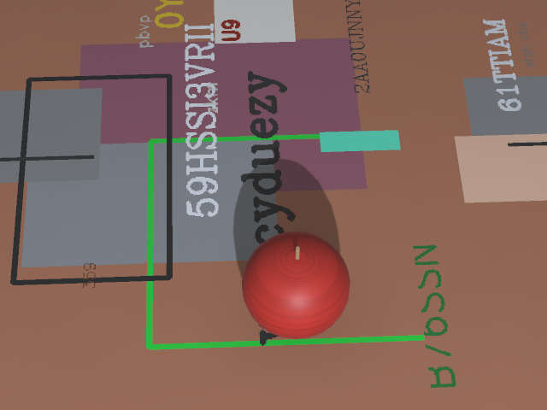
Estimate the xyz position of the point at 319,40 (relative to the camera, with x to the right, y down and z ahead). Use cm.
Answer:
(3.2, -11.5, 93.1)

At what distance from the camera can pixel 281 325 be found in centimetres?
76.0

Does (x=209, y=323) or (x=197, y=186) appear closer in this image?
(x=209, y=323)

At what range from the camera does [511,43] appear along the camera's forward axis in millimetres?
932

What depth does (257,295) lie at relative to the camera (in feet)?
2.492

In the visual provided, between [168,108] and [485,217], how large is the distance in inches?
8.78

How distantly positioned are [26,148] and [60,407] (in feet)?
0.631

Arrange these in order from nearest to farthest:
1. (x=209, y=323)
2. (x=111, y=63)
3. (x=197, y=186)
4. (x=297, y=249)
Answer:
(x=297, y=249), (x=209, y=323), (x=197, y=186), (x=111, y=63)

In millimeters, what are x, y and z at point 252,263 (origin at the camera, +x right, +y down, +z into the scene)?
(-12, 34, 768)

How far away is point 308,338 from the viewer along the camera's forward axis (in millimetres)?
794

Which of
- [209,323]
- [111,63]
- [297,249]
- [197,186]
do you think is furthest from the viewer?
[111,63]

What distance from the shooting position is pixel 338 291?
2.497 feet

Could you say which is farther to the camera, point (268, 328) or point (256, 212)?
point (256, 212)

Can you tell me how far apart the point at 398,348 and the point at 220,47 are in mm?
262

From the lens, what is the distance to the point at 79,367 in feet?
2.563

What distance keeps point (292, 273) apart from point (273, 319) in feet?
0.096

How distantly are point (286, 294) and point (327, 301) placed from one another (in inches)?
0.96

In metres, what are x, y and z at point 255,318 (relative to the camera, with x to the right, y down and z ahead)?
(-0.010, 0.066, 0.771)

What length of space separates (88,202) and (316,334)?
0.589 ft

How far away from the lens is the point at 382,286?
0.816 m

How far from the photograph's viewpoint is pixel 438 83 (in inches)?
35.82

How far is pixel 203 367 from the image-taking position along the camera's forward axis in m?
0.782

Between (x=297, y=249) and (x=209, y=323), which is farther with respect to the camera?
(x=209, y=323)
